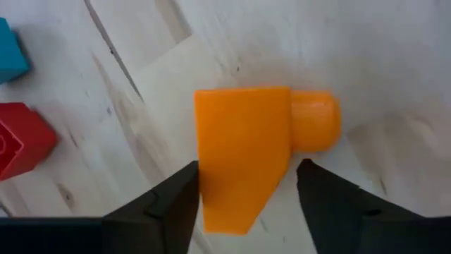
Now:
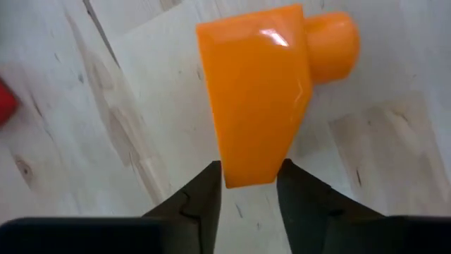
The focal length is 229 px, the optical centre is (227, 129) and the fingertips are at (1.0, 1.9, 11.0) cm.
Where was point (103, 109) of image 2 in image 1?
[130, 137]
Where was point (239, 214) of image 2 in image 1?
[263, 227]
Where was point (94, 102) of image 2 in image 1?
[121, 131]
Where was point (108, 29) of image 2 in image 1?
[130, 68]
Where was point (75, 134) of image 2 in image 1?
[107, 161]
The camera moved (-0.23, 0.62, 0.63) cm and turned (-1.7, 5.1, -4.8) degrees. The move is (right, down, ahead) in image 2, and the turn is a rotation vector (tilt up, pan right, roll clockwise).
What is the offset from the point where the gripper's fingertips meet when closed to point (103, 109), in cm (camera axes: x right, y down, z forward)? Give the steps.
Match in image 1: (130, 137)
Lens distortion: small
Without the rotation = (130, 137) rotated by (1.7, -5.1, 4.8) degrees = (105, 121)
Disparity in y = 121 − 109 = 12 px
Pixels from centre = 121 − 129 = -8 px
Depth = (focal length × move down − pixels from centre × move ahead) ÷ disparity = (229 × 0.62 − (-8) × 0.63) ÷ 12 = (141.98 − (-5.04)) ÷ 12 = 147.02 ÷ 12 = 12.3 cm
Right of the camera = (x − centre x) × depth ÷ focal length = (103 − 227) × 12.3 ÷ 229 = -6.7 cm
Down from the camera = (y − centre y) × depth ÷ focal length = (109 − 129) × 12.3 ÷ 229 = -1.1 cm
Offset = (right, down, depth) − fingertips = (-6.7, -1.1, 12.3) − (1.0, 1.9, 11.0) = (-7.7, -3.0, 1.3) cm
Between the fingers? no
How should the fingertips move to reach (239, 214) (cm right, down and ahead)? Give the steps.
Match in image 1: (263, 227)
Lens distortion: small
Without the rotation = (263, 227) rotated by (1.7, -5.1, 4.8) degrees = (234, 220)
Disparity in y = 220 − 214 = 6 px, too small to triangulate
Estimated depth ≈ 12.5 cm
Right of the camera = (x − centre x) × depth ÷ focal length = (239 − 227) × 12.5 ÷ 229 = 0.7 cm
Down from the camera = (y − centre y) × depth ÷ focal length = (214 − 129) × 12.5 ÷ 229 = 4.6 cm
Offset = (right, down, depth) − fingertips = (0.7, 4.6, 12.5) − (1.0, 1.9, 11.0) = (-0.3, 2.7, 1.5) cm
Between the fingers? no
